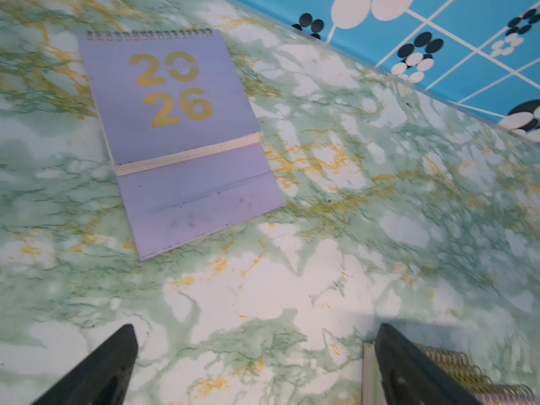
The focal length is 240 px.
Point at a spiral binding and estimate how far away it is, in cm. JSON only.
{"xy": [207, 32], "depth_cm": 29.8}
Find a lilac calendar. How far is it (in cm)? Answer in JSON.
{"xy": [194, 177], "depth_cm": 25.3}
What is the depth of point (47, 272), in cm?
19.6
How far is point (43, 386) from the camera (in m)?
0.179
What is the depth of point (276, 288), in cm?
25.1
